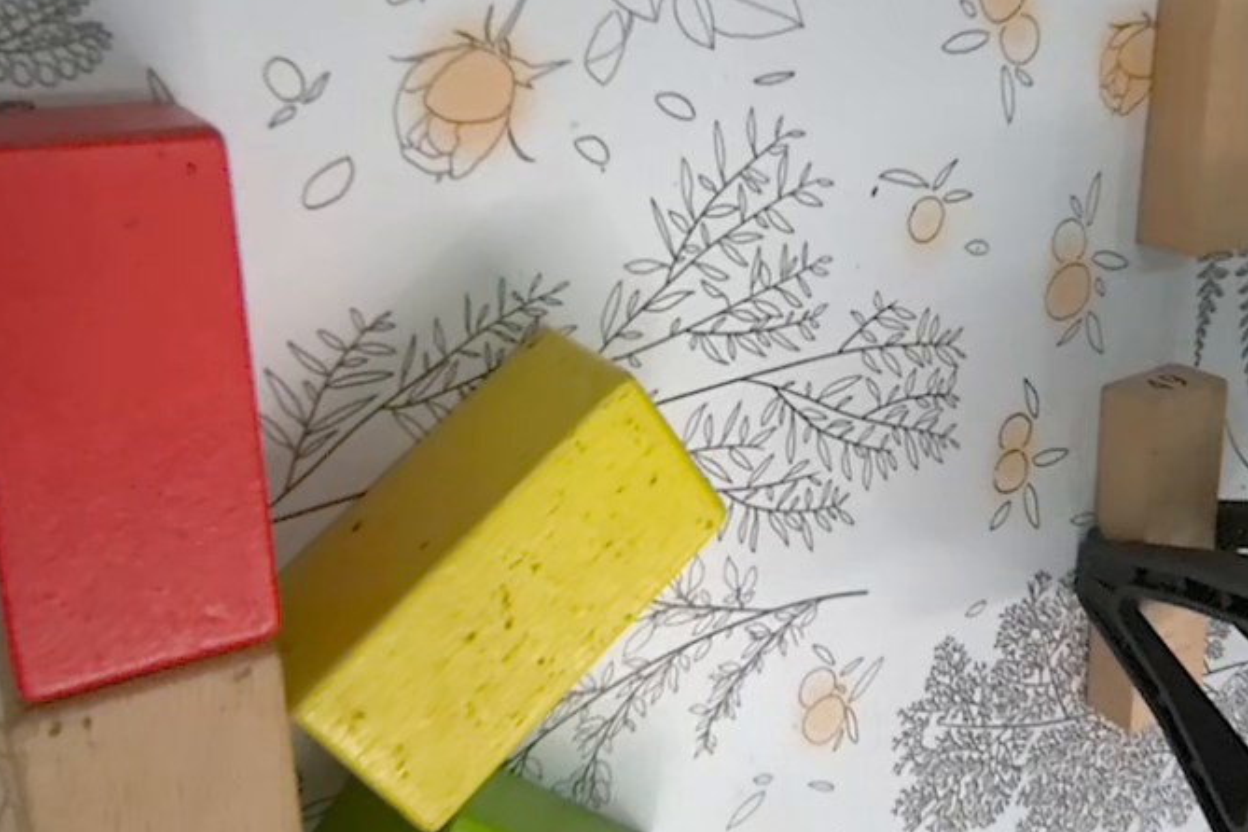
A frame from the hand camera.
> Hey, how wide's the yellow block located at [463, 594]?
1.6 in
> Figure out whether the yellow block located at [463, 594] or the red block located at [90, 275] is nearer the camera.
the red block
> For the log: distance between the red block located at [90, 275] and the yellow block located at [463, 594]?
2.3 in
